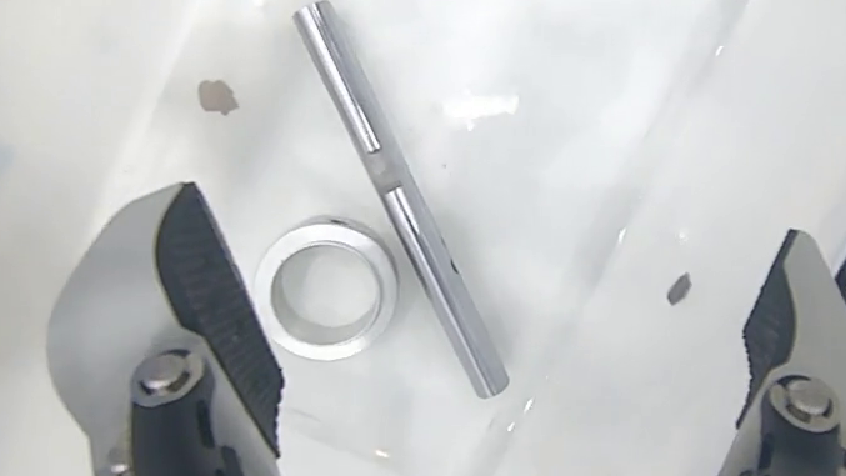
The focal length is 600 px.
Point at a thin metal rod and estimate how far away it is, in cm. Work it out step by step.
Pixel: (399, 198)
Edges: (310, 5), (494, 395)
Size in the image = √((494 − 310)² + (395 − 5)²) = 431 px
Physical size ≈ 15.7 cm
Distance = focal length × physical size ÷ size in the image = 600 × 15.7 ÷ 431 = 21.9 cm
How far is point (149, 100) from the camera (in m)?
0.21
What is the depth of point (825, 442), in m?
0.08
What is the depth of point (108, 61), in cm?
19.0
